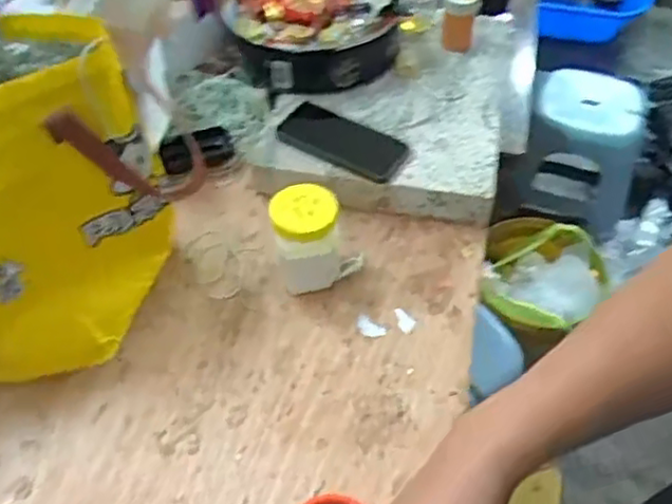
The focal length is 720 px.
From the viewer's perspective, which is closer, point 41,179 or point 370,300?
point 41,179

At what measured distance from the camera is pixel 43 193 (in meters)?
0.681

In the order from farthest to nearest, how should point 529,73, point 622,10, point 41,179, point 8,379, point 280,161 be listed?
point 622,10 > point 529,73 > point 280,161 > point 8,379 > point 41,179

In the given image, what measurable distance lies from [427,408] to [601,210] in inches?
51.32

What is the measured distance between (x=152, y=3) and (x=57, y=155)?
1.641 ft

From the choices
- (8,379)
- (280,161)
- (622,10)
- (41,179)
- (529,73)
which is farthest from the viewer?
(622,10)

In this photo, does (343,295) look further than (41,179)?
Yes

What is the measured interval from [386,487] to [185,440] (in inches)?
7.90

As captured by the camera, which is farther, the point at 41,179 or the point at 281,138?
the point at 281,138

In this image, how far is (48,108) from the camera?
2.106ft

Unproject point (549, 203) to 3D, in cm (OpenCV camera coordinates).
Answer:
(54.6, -12.4, 181.6)

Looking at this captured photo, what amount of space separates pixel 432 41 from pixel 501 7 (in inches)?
21.56

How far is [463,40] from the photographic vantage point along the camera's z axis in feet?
3.399

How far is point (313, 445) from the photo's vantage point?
0.716 m

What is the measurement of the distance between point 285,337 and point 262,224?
175mm

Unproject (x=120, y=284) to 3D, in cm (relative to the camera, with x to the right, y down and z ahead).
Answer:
(-23.0, 3.5, 78.9)

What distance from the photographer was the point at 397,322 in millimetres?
807

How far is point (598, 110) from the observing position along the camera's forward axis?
1.735 metres

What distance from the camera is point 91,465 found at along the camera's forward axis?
708 mm

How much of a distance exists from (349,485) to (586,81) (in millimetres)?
1422

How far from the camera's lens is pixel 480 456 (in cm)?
40.8

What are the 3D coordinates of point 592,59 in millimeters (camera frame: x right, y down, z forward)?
(716, -537, 1974)

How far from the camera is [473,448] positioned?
411 millimetres
